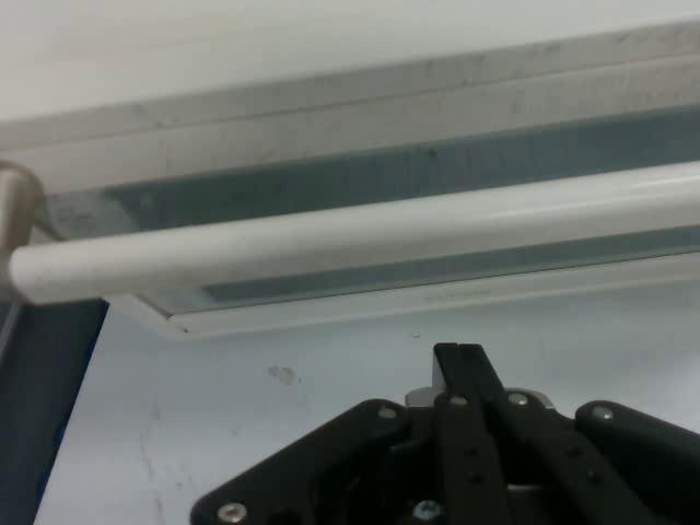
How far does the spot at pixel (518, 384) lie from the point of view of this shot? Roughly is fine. 48 cm or so.
